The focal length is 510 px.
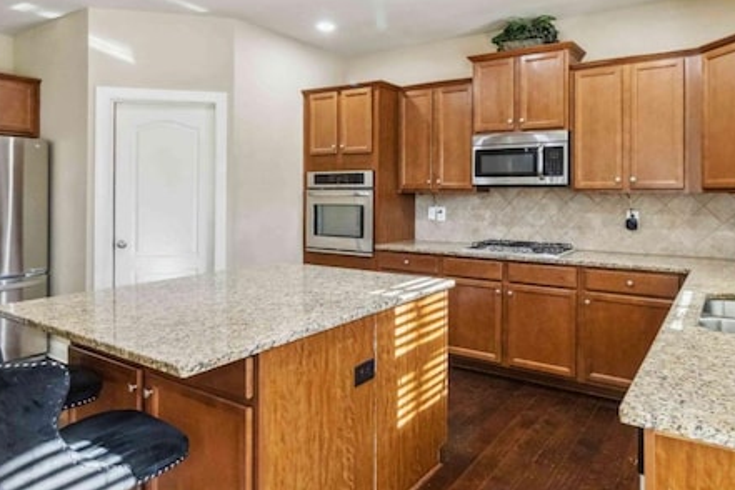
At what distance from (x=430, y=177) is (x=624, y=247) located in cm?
157

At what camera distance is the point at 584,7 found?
3456mm

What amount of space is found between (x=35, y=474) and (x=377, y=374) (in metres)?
1.08

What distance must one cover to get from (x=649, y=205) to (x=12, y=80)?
16.3 ft

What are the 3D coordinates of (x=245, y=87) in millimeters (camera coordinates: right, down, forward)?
(-961, -1265, 4059)

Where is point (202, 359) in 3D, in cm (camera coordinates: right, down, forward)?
(-41, 28, 134)

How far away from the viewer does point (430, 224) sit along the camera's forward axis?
4.56m

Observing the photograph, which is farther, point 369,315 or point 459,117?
point 459,117

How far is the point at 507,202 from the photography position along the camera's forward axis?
4.11 m

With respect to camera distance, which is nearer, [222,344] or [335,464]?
[222,344]

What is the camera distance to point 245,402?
156 centimetres

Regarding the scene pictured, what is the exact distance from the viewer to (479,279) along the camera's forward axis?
11.9 ft

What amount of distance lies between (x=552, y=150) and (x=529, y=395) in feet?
5.48

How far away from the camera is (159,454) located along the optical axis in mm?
1509

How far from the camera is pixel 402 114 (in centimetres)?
430

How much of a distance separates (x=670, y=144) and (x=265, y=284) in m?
2.63

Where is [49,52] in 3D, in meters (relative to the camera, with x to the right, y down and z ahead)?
(-2.53, -1.55, 4.16)

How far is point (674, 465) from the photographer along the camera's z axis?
1.02 meters

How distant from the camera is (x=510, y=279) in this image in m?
3.49

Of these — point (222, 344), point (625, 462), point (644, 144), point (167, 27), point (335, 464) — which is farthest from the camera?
point (167, 27)

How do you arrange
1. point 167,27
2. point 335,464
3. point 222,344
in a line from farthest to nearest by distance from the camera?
point 167,27 > point 335,464 > point 222,344

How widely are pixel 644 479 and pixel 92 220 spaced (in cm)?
395

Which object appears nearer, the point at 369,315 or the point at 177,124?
the point at 369,315
